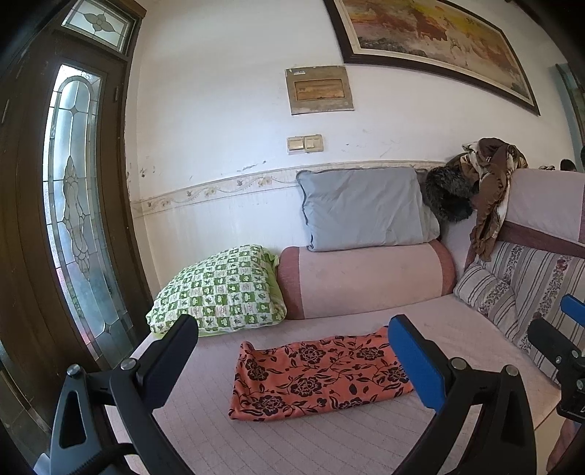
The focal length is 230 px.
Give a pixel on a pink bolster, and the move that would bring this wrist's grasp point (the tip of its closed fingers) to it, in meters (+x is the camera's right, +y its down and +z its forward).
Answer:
[365,277], offset (0.302, 0.071, 0.753)

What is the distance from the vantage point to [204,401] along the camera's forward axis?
465 mm

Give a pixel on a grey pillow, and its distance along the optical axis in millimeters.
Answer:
[365,208], 971 millimeters

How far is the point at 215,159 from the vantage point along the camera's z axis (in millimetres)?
1097

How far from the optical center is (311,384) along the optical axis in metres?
0.490

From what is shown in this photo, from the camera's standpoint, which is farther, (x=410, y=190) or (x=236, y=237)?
(x=236, y=237)

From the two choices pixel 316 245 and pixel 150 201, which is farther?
pixel 150 201

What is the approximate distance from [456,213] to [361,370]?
3.018 feet

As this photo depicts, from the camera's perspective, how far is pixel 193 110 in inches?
40.27

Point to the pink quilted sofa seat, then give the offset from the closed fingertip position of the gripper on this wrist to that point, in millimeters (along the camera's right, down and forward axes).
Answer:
[285, 439], offset (-12, 365, 225)

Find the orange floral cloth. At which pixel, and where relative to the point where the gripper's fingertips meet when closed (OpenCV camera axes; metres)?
[319,377], offset (0.072, 0.289, 0.382)

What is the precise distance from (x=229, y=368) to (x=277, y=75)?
1.368m

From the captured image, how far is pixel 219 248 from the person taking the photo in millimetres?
1214

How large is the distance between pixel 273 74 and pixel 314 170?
2.031 feet

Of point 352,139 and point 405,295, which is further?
point 352,139

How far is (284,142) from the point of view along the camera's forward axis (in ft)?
3.460

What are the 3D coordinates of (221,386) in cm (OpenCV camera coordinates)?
(-19.6, 37.7, 52.6)

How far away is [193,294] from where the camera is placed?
0.773 metres

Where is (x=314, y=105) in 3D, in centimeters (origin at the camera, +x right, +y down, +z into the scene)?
(12.2, -76.3, 99.3)

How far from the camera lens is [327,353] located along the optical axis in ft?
1.998

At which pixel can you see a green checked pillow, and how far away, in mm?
(219, 290), 788 mm

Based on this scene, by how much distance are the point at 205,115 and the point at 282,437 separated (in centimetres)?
142.2
